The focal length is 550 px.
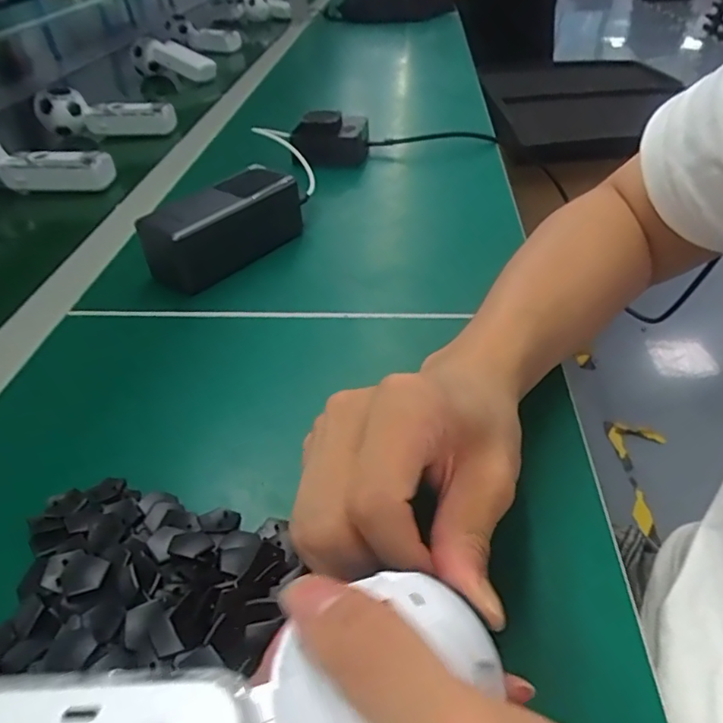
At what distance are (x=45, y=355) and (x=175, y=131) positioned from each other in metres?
0.53

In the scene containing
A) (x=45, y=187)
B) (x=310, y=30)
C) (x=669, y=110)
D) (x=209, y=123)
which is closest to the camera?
(x=669, y=110)

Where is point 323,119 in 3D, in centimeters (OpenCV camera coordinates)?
(-4.1, -26.2, 60.0)

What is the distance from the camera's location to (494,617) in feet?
0.53

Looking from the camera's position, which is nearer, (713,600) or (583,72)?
(713,600)

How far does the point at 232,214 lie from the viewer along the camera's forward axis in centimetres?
41.8

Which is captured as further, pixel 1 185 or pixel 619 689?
pixel 1 185

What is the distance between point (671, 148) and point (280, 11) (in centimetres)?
156.0

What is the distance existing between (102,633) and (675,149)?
14.13 inches

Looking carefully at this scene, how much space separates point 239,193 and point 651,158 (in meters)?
0.30

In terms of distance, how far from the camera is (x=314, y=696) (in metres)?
0.14

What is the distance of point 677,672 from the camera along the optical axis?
0.992ft

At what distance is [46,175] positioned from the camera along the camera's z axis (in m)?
0.61

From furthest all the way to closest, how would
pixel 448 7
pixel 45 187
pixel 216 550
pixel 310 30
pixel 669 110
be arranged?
pixel 448 7 > pixel 310 30 > pixel 45 187 > pixel 669 110 > pixel 216 550

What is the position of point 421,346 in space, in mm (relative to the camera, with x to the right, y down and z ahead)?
(43, -11, 400)

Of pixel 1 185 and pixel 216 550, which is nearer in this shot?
pixel 216 550

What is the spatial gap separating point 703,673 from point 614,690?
0.475ft

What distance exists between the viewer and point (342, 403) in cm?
19.7

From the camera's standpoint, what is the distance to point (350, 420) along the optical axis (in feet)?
0.63

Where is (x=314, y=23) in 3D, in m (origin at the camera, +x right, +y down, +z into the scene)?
(-0.101, -0.733, 1.202)

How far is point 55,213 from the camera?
0.64 metres

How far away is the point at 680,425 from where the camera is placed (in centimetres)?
124.3

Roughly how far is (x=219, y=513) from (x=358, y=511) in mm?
122
